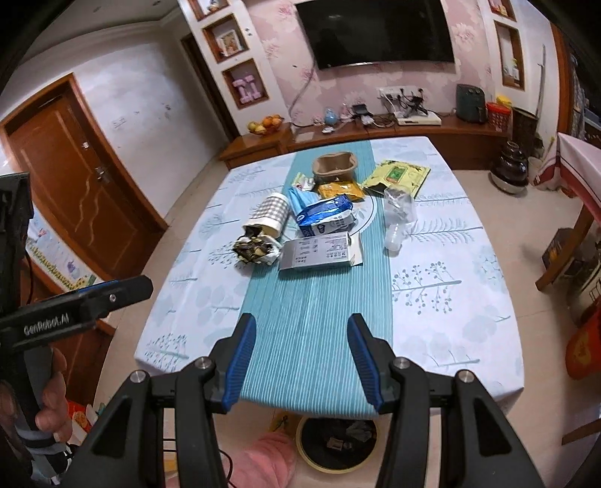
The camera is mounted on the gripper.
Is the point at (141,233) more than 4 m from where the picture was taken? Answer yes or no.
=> No.
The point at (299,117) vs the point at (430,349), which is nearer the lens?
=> point at (430,349)
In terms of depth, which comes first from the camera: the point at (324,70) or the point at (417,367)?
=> point at (417,367)
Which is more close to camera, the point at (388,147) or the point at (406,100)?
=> point at (388,147)
